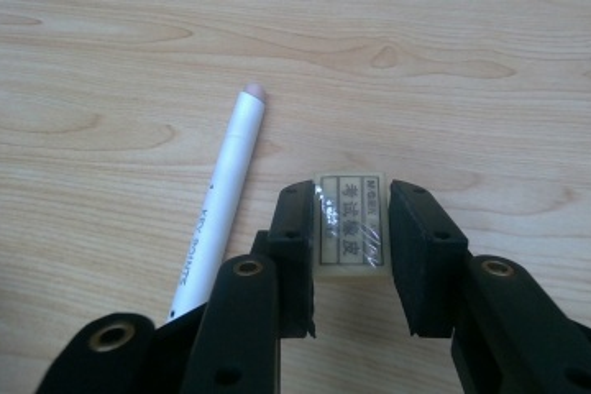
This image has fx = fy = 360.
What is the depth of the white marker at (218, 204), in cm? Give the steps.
Actual size ≈ 1.2 cm
Edge pixels: (205, 200), (235, 209)
Size in the image = √((235 − 205)² + (209 − 200)²) = 31 px
Depth = focal length × actual size ÷ size in the image = 360 × 1.2 ÷ 31 = 13.9 cm
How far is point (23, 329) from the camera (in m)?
0.133
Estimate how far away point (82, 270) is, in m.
0.141
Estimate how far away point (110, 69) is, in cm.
18.8
